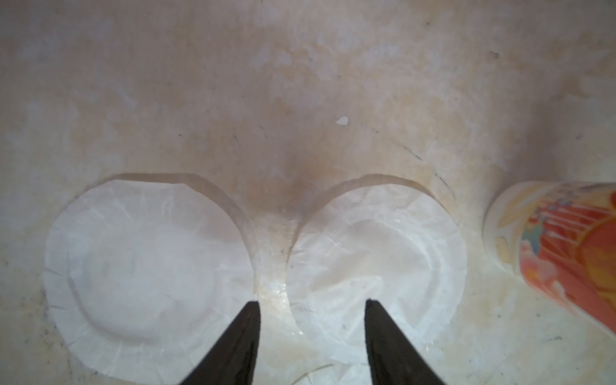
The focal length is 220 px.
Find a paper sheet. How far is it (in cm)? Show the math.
Pixel: (148, 274)
Opposite edges: (73, 353), (207, 198)
Size in pixels = √((207 - 73)² + (353 - 198)²) = 205 px
Actual size ≈ 12.6 cm
Depth = focal length × actual size / size in pixels = 220 × 12.6 / 205 = 13.5 cm
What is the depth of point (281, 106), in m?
0.13
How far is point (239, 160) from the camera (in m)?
0.13
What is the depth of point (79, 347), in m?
0.13
